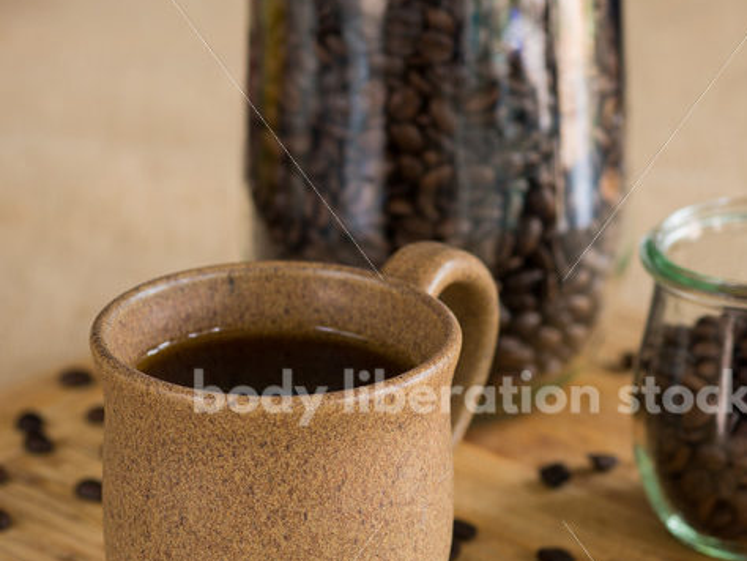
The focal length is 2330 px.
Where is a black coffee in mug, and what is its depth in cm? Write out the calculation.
Pixel: (273, 360)
Edges: (141, 360), (408, 360)
Size in pixels = 408 − 141 = 267 px
Physical size ≈ 6.4 cm
Distance from the camera = focal length × physical size ÷ size in pixels = 2330 × 6.4 ÷ 267 = 55.9 cm
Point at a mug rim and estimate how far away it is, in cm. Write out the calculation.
Pixel: (279, 267)
Edges: (93, 323), (459, 330)
Size in pixels = √((459 − 93)² + (330 − 323)²) = 366 px
Physical size ≈ 8.2 cm
Distance from the camera = focal length × physical size ÷ size in pixels = 2330 × 8.2 ÷ 366 = 52.2 cm
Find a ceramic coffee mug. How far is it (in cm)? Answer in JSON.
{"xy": [290, 494], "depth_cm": 51.7}
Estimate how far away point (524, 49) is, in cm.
64.3
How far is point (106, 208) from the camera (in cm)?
86.9
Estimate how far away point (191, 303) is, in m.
0.556
